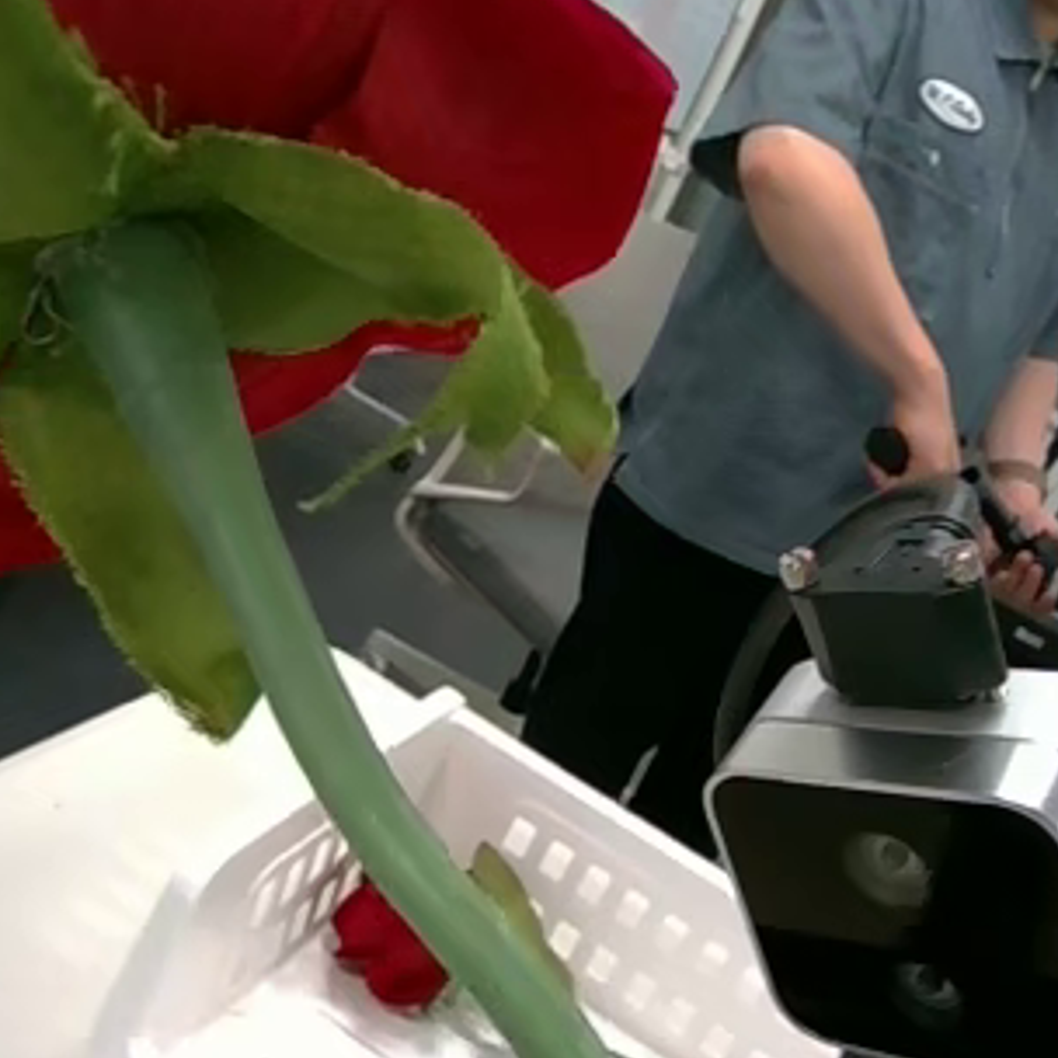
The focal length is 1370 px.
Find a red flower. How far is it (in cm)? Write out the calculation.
Location: (367, 934)
Edge pixels: (339, 906), (432, 1000)
Size in the image = sqrt((432 - 339)^2 + (1000 - 906)^2) = 132 px
Actual size ≈ 6.9 cm
Distance from the camera = focal length * actual size / size in the image = 1370 * 6.9 / 132 = 71.6 cm
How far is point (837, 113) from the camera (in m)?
1.104
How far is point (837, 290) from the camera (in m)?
1.064
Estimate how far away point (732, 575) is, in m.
1.214
